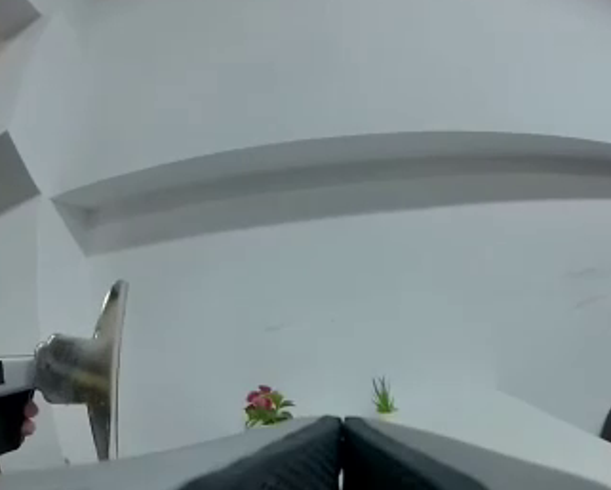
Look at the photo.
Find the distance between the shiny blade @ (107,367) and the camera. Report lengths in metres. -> 0.22 metres.
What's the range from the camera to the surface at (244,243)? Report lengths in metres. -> 0.81 metres.
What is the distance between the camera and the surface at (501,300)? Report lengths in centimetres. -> 72 centimetres.
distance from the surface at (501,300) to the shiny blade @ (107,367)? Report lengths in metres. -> 0.91 metres.
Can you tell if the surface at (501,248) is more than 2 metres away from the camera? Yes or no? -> No.
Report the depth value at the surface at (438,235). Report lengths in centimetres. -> 77 centimetres.
